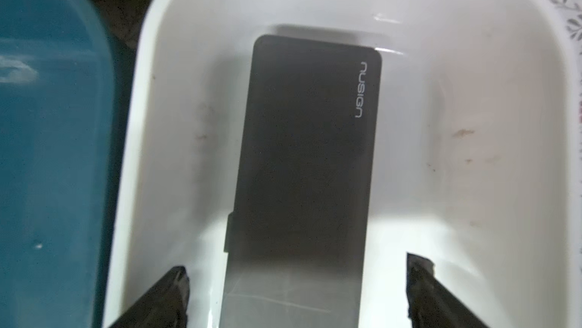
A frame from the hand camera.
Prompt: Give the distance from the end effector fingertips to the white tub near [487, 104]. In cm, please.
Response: 12.1 cm.

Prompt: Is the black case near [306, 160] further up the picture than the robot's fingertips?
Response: Yes.

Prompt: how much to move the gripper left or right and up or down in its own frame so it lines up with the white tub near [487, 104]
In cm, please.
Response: Right: 9.5 cm, then up: 4.5 cm.

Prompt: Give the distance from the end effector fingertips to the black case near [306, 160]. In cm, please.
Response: 5.3 cm.

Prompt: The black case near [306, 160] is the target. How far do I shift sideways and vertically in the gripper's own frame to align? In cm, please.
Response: Right: 0.4 cm, then up: 2.1 cm.

